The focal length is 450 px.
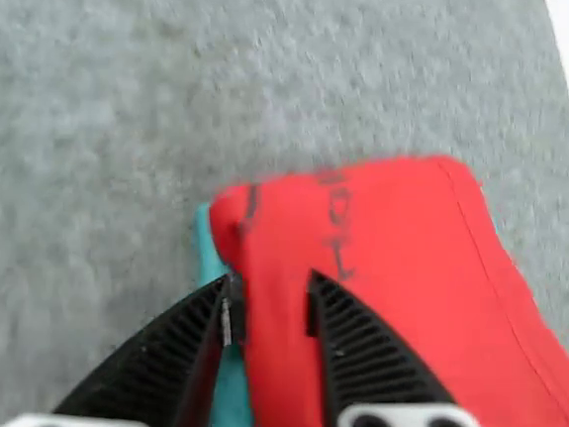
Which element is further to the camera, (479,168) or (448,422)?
(479,168)

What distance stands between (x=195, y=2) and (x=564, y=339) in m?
0.289

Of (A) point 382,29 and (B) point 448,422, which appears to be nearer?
(B) point 448,422

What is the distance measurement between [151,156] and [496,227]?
21.7 centimetres

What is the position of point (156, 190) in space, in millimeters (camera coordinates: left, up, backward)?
(46, 8, -160)

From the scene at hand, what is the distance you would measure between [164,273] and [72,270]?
29mm

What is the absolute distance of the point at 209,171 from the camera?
175 mm

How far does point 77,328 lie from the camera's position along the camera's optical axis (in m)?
0.135

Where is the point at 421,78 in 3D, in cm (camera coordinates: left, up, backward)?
(-8.1, 8.0, -27.1)

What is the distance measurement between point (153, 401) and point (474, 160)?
0.848 feet

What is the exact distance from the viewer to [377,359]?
0.314 feet

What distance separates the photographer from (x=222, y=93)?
0.620ft

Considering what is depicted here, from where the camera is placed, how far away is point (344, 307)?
0.380 ft

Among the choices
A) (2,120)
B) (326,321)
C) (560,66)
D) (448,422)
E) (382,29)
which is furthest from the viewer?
(560,66)

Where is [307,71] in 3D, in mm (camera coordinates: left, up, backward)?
(-11, 69, -221)

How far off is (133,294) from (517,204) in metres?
0.257

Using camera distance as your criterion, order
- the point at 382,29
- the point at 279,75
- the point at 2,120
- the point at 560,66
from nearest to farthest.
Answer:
the point at 2,120
the point at 279,75
the point at 382,29
the point at 560,66

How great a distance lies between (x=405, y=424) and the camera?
2.95 inches

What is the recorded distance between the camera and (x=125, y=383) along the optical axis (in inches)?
3.40

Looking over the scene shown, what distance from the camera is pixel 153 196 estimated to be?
159 millimetres

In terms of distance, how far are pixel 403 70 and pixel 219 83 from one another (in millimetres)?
124

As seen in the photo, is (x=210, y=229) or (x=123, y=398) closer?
(x=123, y=398)

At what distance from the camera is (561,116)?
36.1 cm
